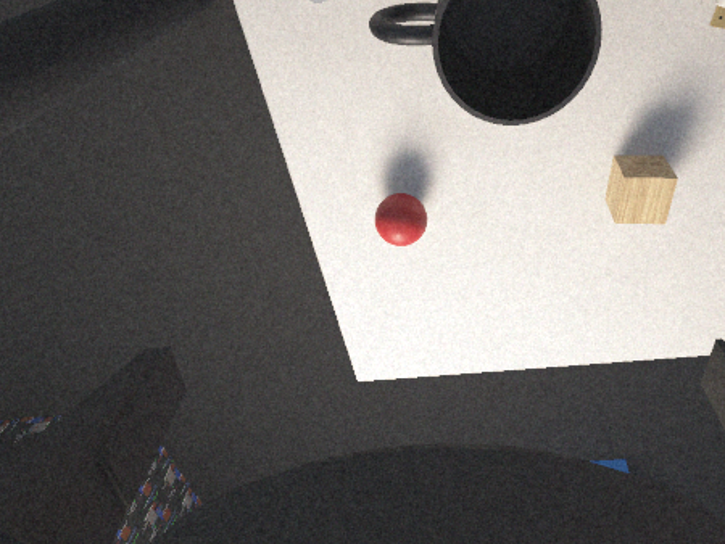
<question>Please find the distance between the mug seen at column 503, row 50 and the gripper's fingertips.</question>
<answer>30.7 cm</answer>
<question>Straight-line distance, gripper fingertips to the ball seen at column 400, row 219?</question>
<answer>30.3 cm</answer>
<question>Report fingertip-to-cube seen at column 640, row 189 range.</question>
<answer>31.8 cm</answer>
